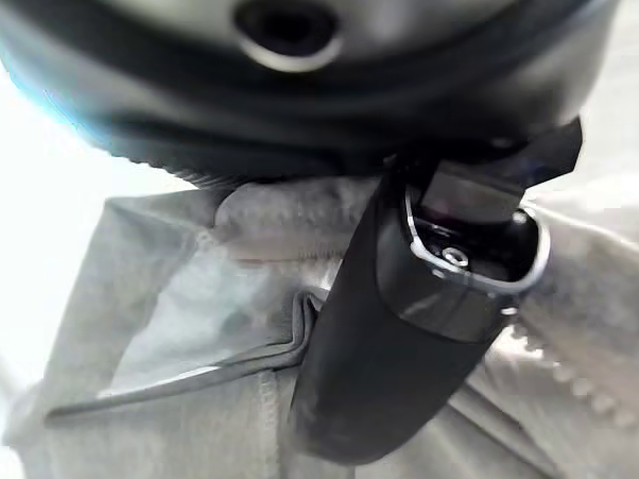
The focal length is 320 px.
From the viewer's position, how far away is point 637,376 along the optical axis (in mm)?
86

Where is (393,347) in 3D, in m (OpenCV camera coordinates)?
(0.017, 0.025, 0.074)

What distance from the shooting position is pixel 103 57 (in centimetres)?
4.4

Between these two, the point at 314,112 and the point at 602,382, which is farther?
the point at 602,382

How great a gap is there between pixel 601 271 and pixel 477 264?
0.047 m

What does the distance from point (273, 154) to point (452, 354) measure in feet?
0.197

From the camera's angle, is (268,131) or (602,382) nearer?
(268,131)

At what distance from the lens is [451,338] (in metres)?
0.069

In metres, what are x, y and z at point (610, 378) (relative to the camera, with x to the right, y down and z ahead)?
(0.086, 0.041, 0.089)

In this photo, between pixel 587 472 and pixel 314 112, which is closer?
pixel 314 112

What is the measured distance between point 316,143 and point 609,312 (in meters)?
0.091

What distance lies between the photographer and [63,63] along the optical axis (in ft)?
0.153

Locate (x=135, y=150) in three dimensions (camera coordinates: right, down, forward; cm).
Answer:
(-3.8, -1.8, 6.9)

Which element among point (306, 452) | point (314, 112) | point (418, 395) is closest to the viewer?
point (314, 112)

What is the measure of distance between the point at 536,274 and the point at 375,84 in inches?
1.90

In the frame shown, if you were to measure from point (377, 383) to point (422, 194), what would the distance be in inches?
1.91

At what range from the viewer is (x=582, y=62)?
0.169ft

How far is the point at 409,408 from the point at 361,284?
0.038 meters

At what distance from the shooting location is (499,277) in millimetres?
65

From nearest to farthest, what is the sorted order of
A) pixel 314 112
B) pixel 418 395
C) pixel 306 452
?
1. pixel 314 112
2. pixel 418 395
3. pixel 306 452

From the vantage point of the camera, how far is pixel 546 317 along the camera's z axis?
90 millimetres

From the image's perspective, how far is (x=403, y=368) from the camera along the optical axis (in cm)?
7.6

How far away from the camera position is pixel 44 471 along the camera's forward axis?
7.09 inches
